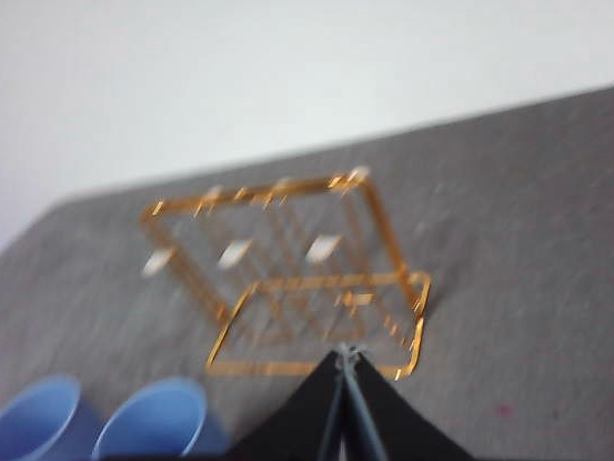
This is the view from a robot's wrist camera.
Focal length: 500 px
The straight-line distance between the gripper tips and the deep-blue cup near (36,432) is 0.419 meters.
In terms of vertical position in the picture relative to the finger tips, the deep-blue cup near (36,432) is further down.
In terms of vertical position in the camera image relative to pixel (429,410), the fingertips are further up.
